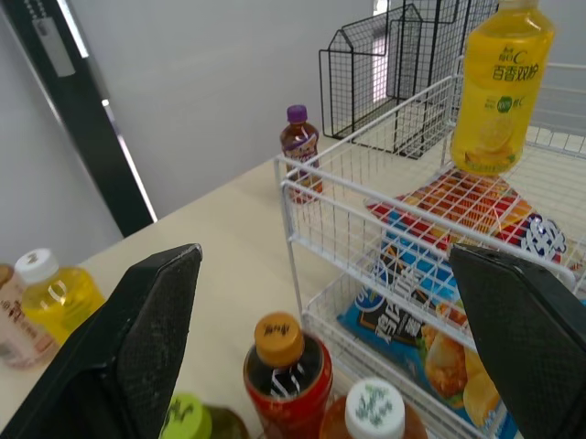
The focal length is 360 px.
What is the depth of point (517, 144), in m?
0.298
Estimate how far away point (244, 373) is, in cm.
24.7
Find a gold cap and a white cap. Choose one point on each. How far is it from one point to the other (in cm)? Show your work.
Gold cap: pixel (279, 342), depth: about 22.2 cm
White cap: pixel (375, 406), depth: about 18.3 cm
Gap across the image: about 5.4 cm
Depth gap = 22.2 - 18.3 = 3.9 cm
Distance = sqrt(gap across the image^2 + depth gap^2) = sqrt(5.4^2 + 3.9^2) = 6.7 cm
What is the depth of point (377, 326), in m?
0.337
